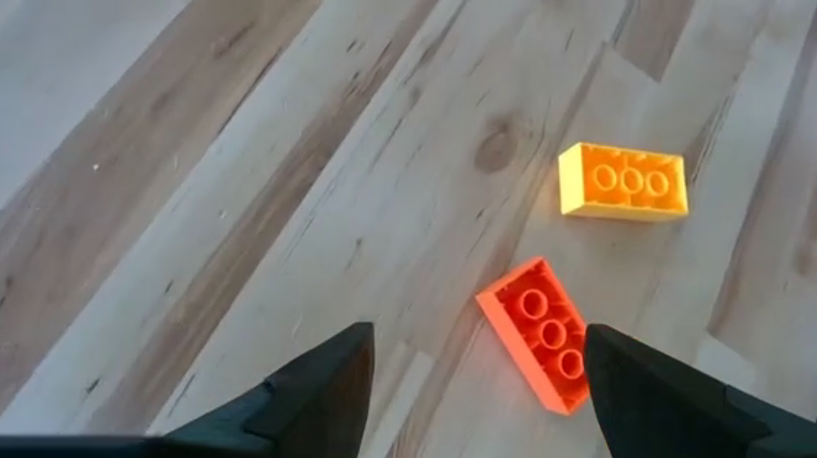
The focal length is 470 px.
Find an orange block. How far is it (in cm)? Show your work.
Location: (624, 181)
Opposite edges: (559, 177), (684, 186)
Span in the image = √((684 − 559)² + (186 − 177)²) = 125 px
Actual span ≈ 6.7 cm
Depth = focal length × actual span / span in the image = 470 × 6.7 / 125 = 25.2 cm
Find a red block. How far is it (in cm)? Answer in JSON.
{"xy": [546, 333], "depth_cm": 21.8}
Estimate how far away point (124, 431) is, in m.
0.176
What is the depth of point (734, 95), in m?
0.302
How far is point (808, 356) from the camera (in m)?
0.288
